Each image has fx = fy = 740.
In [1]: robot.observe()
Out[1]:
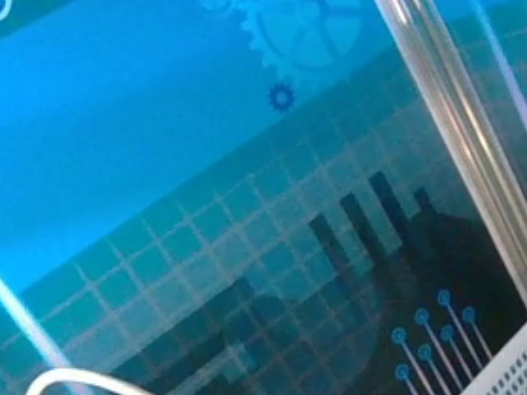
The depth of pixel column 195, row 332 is 73.6 cm.
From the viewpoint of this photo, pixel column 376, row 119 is 81.0 cm away.
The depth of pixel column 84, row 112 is 69.8 cm.
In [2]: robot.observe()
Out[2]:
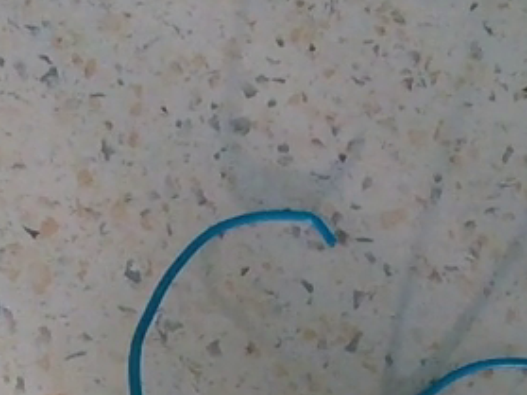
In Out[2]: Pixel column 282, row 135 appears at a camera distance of 14.8 cm.
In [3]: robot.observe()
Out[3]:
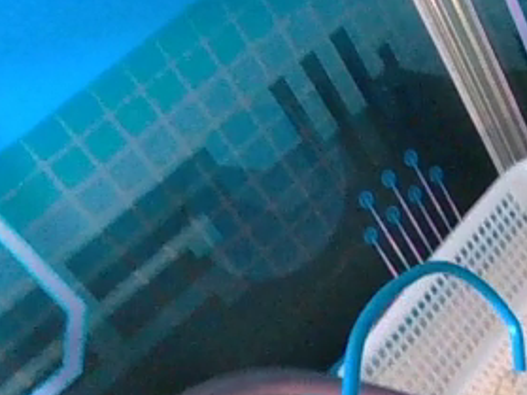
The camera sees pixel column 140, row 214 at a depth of 72.3 cm.
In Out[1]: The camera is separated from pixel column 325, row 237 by 78.9 cm.
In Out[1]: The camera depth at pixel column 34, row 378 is 68.3 cm.
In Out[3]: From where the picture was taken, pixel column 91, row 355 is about 72.5 cm away.
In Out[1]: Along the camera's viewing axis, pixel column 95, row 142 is 70.1 cm out.
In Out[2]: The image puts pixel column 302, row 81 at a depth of 14.9 cm.
